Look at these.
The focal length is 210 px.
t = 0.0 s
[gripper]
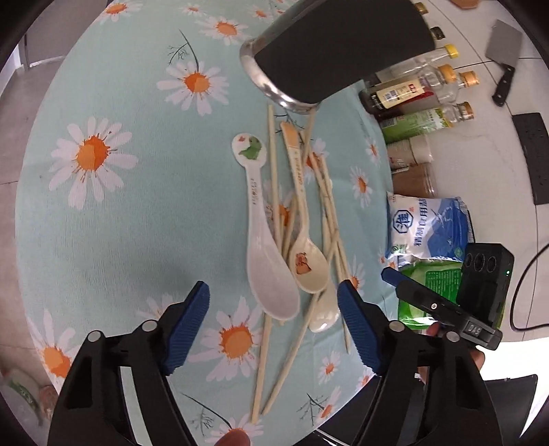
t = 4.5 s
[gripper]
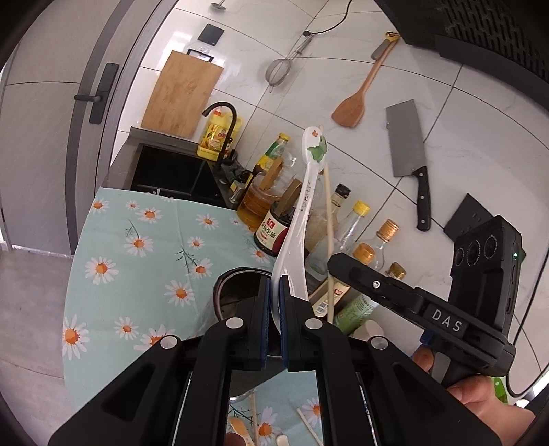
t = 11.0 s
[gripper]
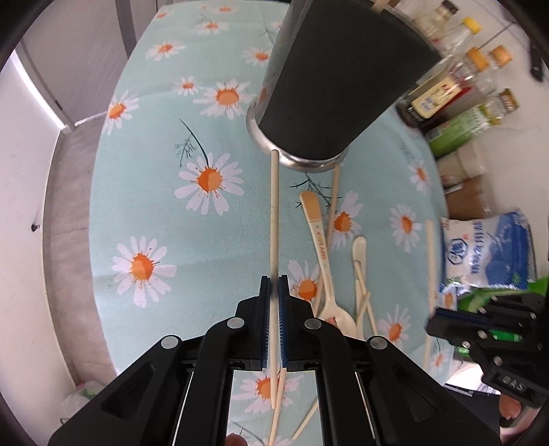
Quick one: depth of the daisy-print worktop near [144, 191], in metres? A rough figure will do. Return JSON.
{"estimate_m": 0.17}
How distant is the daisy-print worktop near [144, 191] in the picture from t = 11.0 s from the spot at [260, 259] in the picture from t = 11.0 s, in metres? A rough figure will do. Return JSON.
{"estimate_m": 0.12}
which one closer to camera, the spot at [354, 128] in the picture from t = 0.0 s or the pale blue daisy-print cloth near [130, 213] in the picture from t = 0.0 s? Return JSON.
{"estimate": "pale blue daisy-print cloth near [130, 213] in the picture from t = 0.0 s"}
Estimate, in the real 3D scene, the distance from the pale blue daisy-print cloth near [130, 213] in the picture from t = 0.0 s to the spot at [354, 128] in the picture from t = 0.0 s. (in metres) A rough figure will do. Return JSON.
{"estimate_m": 0.31}
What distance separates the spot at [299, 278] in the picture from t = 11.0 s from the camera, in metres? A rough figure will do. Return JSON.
{"estimate_m": 0.19}
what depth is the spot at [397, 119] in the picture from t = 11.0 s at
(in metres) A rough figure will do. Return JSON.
{"estimate_m": 0.27}
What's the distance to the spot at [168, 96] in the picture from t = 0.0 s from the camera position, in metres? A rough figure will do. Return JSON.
{"estimate_m": 0.12}
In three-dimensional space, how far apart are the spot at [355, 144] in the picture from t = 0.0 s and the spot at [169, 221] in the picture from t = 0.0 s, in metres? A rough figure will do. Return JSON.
{"estimate_m": 0.27}
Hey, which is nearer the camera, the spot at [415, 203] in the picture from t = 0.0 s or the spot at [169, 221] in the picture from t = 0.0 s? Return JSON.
{"estimate": "spot at [169, 221] in the picture from t = 0.0 s"}
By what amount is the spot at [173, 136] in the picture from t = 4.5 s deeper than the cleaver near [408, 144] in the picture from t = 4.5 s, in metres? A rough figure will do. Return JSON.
{"estimate_m": 0.45}
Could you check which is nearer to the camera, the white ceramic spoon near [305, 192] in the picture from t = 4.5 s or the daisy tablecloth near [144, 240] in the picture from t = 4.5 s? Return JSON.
{"estimate": "white ceramic spoon"}
